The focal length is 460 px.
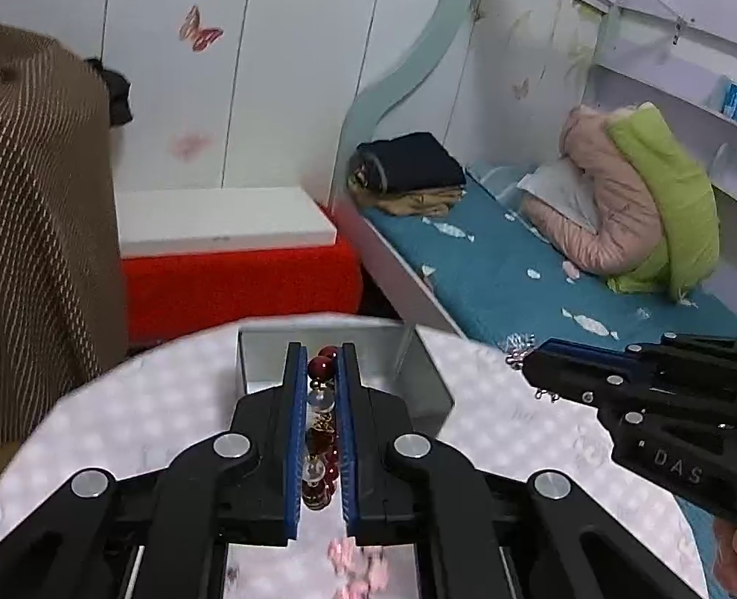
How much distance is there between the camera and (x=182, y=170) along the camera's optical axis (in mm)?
1260

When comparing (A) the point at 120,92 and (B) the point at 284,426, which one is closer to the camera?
(B) the point at 284,426

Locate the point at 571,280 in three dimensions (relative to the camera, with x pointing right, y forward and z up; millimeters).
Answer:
(601, 1260, 43)

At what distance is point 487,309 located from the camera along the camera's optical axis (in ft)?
3.423

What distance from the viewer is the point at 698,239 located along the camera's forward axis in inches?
45.27

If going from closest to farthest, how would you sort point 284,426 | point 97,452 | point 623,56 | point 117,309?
point 284,426, point 97,452, point 117,309, point 623,56

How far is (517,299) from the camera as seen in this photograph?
110.7 cm

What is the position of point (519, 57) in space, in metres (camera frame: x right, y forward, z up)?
(0.604, 1.504, 0.896)

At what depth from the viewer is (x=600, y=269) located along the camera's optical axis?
125.4 cm

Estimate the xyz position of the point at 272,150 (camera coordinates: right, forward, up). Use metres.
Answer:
(-0.298, 1.352, 0.463)

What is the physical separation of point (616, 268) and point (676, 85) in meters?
0.855

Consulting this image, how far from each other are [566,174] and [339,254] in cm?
81.4

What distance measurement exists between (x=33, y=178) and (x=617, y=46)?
2.124 m

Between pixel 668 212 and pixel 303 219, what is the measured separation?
1091 millimetres

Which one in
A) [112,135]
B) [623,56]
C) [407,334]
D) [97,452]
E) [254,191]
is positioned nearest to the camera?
[97,452]

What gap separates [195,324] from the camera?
1193mm

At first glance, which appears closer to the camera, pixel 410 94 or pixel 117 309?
pixel 117 309

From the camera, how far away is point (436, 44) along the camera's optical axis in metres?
1.328

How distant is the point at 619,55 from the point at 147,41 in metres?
1.846

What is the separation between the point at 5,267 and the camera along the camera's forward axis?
461 millimetres

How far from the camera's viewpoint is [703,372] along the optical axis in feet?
0.542

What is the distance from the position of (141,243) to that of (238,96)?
524 mm

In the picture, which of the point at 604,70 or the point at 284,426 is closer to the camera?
the point at 284,426
